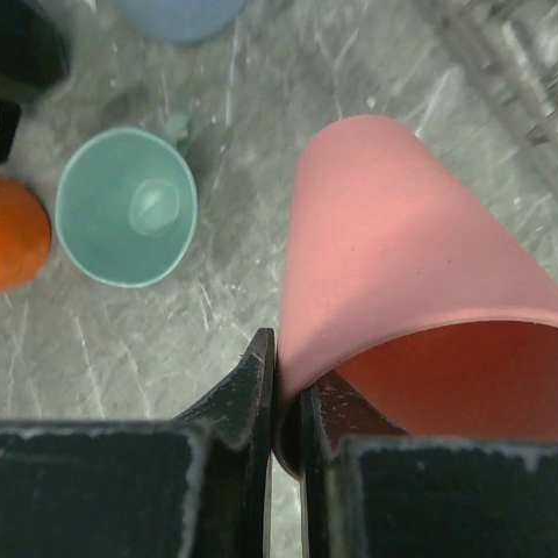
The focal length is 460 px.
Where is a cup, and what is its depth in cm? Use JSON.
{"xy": [127, 206], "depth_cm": 32.7}
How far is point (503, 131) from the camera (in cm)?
31.5
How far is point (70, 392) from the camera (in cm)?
36.1
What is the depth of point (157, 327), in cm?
34.9
